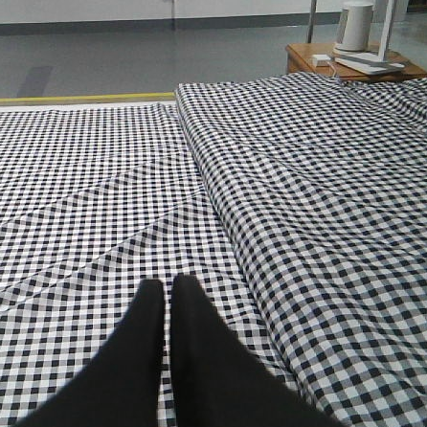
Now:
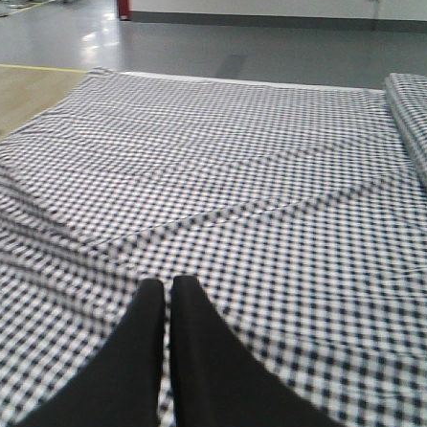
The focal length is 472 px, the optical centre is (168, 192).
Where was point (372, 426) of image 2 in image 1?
out of view
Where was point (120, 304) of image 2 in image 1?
out of view
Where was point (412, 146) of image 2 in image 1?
[202, 169]
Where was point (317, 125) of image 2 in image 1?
[109, 154]
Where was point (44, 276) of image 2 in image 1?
out of view
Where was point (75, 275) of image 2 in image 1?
out of view
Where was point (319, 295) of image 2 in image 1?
hidden
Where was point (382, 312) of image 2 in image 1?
hidden
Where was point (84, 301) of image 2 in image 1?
out of view
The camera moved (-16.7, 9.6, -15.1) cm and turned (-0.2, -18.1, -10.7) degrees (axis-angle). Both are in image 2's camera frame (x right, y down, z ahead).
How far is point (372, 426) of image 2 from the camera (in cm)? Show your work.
In image 1: out of view, so can't triangulate
Depth by eye ≈ 55.1 cm
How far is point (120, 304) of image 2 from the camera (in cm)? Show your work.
In image 1: out of view, so can't triangulate
Depth by eye ≈ 70.3 cm
